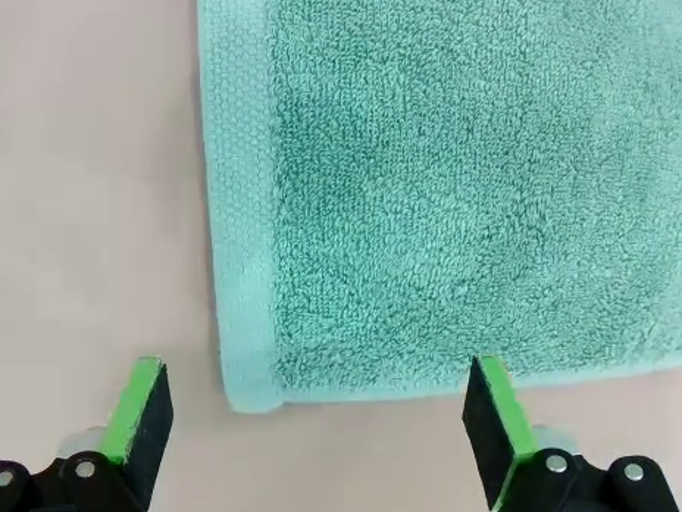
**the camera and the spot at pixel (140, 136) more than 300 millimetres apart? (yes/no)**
No

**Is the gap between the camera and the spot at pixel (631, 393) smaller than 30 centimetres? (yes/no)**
Yes

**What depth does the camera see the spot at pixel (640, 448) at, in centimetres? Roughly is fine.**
Around 23 centimetres

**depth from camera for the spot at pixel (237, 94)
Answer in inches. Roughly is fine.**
Around 6 inches

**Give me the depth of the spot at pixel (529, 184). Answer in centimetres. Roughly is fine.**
Around 16 centimetres

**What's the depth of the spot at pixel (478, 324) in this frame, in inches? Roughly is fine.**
Around 7 inches

